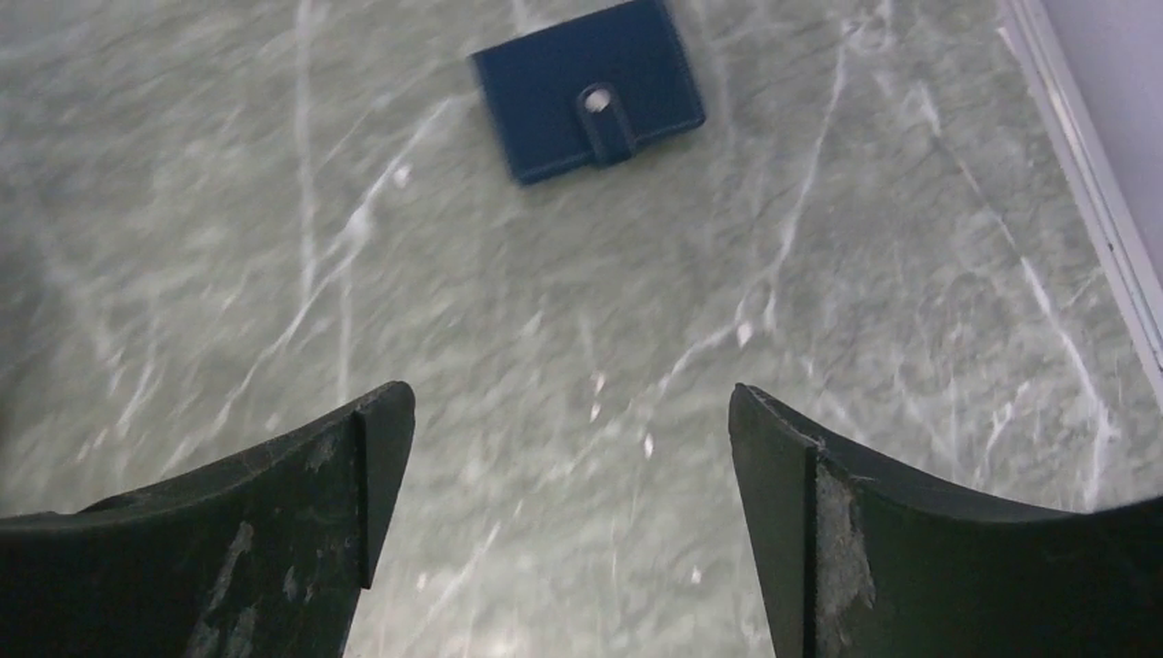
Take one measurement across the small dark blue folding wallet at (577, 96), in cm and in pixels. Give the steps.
Real size ~ 10.3 cm
Opposite edges: (493, 125), (686, 60)
Size in pixels = sqrt((686 - 493)**2 + (125 - 60)**2) = 204 px
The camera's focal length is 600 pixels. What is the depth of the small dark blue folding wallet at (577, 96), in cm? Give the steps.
Distance = focal length * real size / size in pixels = 600 * 10.3 / 204 = 30.3 cm
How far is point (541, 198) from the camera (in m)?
0.310
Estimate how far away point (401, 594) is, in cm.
28.8
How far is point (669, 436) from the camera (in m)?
0.299
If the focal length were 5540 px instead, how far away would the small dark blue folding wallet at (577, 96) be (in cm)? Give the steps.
Distance = focal length * real size / size in pixels = 5540 * 10.3 / 204 = 279.7 cm
